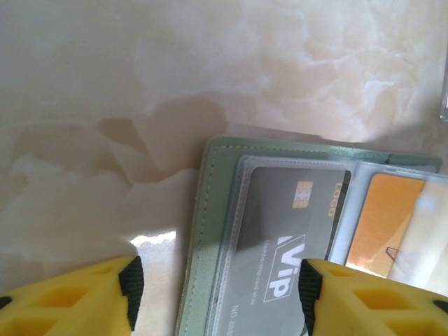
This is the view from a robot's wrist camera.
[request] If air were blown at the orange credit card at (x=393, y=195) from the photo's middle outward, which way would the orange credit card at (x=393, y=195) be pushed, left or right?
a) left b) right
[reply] b) right
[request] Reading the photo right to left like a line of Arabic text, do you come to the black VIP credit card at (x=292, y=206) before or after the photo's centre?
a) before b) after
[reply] a) before
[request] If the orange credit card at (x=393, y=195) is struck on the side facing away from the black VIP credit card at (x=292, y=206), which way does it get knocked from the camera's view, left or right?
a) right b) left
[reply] b) left
